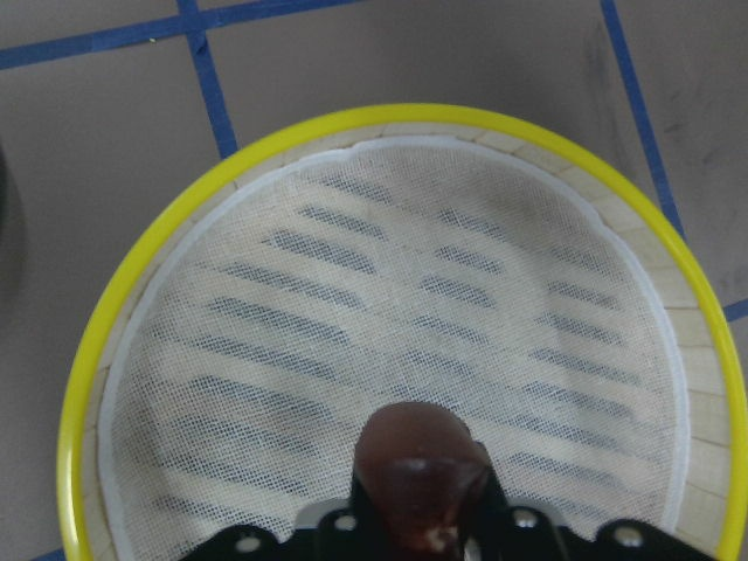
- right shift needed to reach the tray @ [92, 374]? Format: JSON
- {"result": false}
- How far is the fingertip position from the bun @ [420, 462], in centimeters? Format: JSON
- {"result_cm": 3.6}
